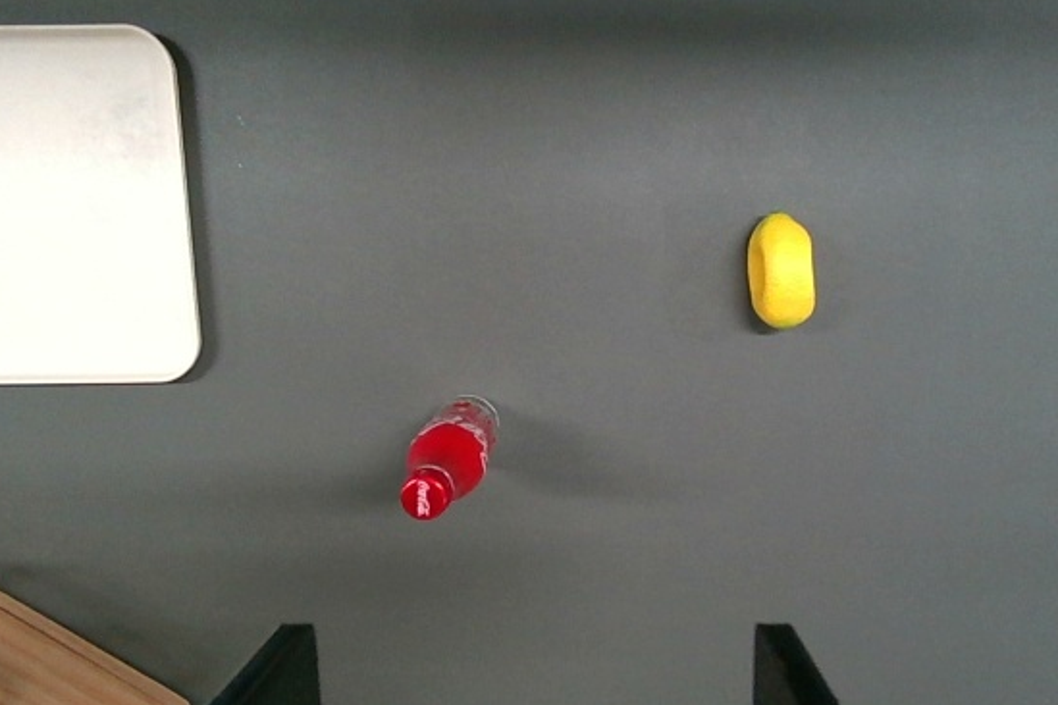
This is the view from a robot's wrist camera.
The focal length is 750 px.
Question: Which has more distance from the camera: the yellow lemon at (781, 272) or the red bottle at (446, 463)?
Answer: My answer is the yellow lemon.

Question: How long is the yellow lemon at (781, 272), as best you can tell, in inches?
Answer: About 3 in, I think.

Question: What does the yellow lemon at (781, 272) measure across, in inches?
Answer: 2 in, roughly.

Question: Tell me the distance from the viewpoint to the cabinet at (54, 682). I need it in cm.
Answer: 58 cm, roughly.

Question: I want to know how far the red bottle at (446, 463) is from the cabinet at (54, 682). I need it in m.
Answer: It's about 0.40 m.

